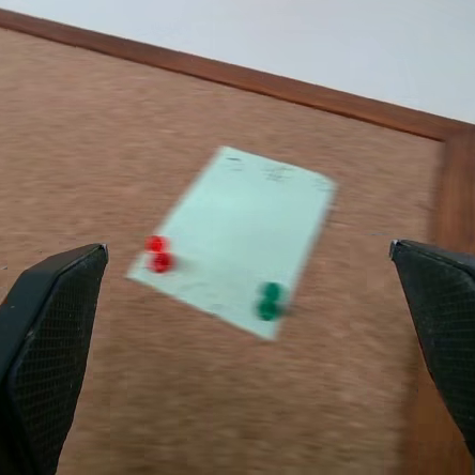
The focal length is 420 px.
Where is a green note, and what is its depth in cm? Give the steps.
Location: (234, 239)
Endpoints: (176, 204), (305, 262)
Size in pixels = sqrt((305 - 176)**2 + (262 - 204)**2) = 141 px
Real size ~ 5.1 cm
Distance = focal length * real size / size in pixels = 420 * 5.1 / 141 = 15.2 cm
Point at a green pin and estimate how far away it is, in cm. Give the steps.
Location: (267, 301)
Endpoints: (269, 282), (269, 320)
Size in pixels = 320 - 282 = 38 px
Real size ~ 1.2 cm
Distance = focal length * real size / size in pixels = 420 * 1.2 / 38 = 13.3 cm
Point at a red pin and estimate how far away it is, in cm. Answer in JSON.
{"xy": [157, 255], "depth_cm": 13.4}
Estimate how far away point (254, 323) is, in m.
0.126
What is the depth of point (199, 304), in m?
0.129
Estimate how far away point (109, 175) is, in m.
0.166
